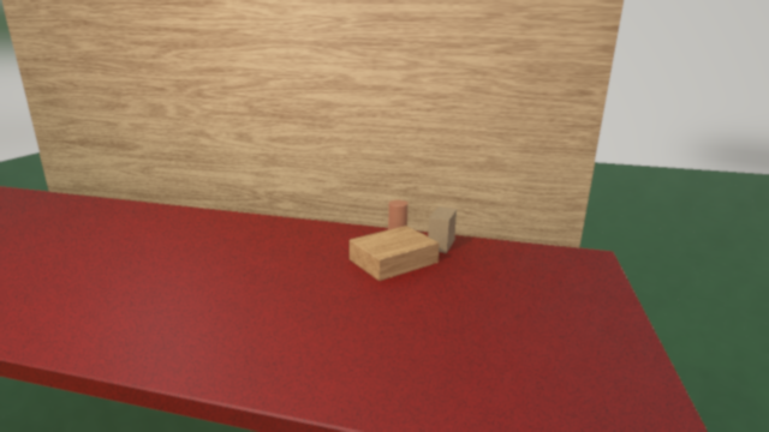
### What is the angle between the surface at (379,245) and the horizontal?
0 degrees.

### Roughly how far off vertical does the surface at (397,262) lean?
1 degree.

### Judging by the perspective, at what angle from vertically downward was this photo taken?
69 degrees.

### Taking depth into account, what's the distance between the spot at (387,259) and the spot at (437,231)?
14.5 centimeters.

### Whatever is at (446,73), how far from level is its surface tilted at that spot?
90 degrees.

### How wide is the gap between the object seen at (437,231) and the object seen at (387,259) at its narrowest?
1.8 centimeters.

